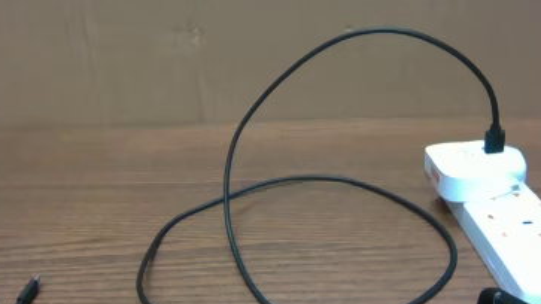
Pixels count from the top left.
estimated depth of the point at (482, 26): 0.56 meters
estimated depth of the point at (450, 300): 0.34 meters
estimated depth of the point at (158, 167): 0.55 meters
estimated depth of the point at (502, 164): 0.40 meters
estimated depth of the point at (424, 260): 0.38 meters
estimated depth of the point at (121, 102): 0.66 meters
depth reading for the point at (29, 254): 0.42 meters
